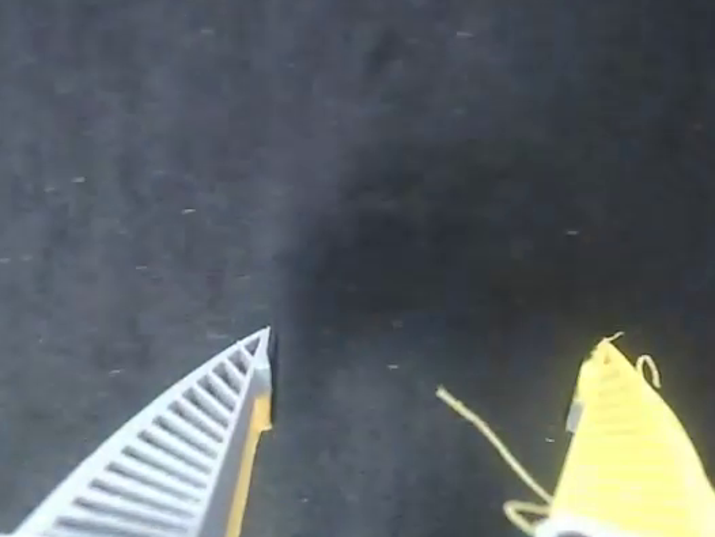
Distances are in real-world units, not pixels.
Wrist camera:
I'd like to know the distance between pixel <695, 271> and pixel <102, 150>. 0.130 meters
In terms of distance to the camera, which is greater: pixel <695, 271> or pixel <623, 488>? pixel <695, 271>
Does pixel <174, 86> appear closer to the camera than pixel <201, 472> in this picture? no
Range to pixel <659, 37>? 0.123 meters
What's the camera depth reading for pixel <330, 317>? 0.140 meters
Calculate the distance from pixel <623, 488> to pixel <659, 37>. 0.086 meters
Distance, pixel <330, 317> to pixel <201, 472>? 0.054 meters
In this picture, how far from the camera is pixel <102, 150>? 0.128 meters
